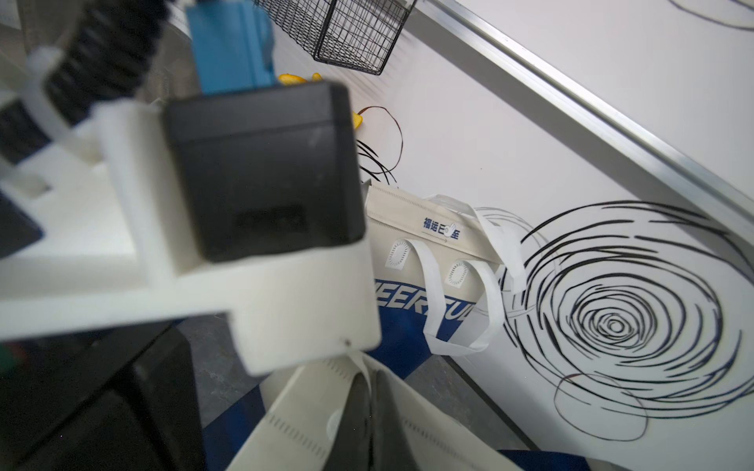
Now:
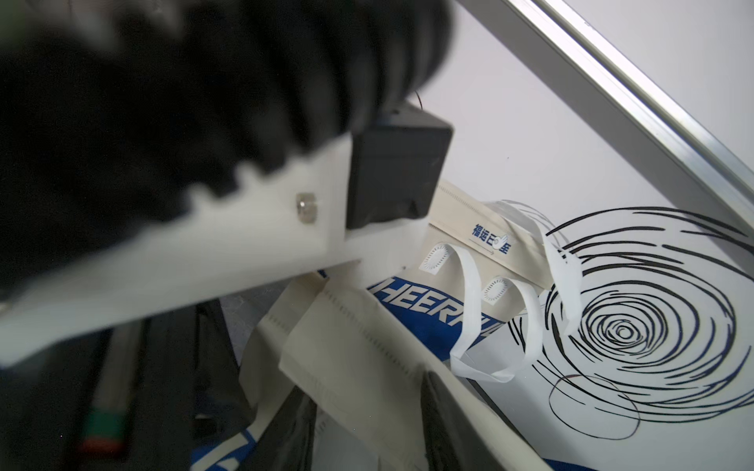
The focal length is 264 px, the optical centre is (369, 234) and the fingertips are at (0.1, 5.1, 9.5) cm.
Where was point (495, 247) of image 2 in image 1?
[447, 235]
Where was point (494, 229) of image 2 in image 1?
[442, 219]
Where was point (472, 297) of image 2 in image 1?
[432, 282]
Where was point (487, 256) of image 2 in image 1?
[442, 244]
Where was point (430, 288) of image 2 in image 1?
[401, 283]
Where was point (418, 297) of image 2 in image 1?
[392, 294]
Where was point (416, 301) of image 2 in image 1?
[391, 297]
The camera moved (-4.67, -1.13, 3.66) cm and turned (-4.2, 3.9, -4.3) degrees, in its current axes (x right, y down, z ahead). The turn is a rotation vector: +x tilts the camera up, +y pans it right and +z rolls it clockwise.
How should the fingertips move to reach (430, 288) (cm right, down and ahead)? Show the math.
Match in image 1: (401, 283)
Lens distortion: small
With the camera's turn undone = (401, 283) rotated by (4.2, -3.9, 4.3) degrees = (380, 265)
Parallax in x = 380 - 430 = -50 px
Pixels from centre = 380 - 369 = 11 px
Depth = (focal length * move right - pixels from centre * move ahead) / parallax = (264 * (-4.67) - 11 * 3.66) / (-50) = (-1232.88 - 40.26) / (-50) = -1273.14 / (-50) = 25.5 cm
Right of the camera: about 5.9 cm
Down from the camera: about 4.9 cm
Offset = (right, down, depth) - fingertips = (5.9, 4.9, 25.5) - (0.1, 5.1, 9.5) = (5.8, -0.2, 16.0) cm
Between the fingers? no
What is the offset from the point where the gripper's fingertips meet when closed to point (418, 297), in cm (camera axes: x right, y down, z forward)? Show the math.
Match in image 1: (392, 294)
Lens distortion: small
With the camera's turn undone = (392, 294) rotated by (4.2, -3.9, 4.3) degrees = (370, 275)
Parallax in x = 370 - 418 = -48 px
Pixels from centre = 370 - 369 = 1 px
Depth = (focal length * move right - pixels from centre * move ahead) / parallax = (264 * (-4.67) - 1 * 3.66) / (-48) = (-1232.88 - 3.66) / (-48) = -1236.54 / (-48) = 25.8 cm
Right of the camera: about 4.8 cm
Down from the camera: about 5.7 cm
Offset = (right, down, depth) - fingertips = (4.8, 5.7, 25.8) - (0.1, 5.1, 9.5) = (4.7, 0.6, 16.3) cm
Between the fingers? no
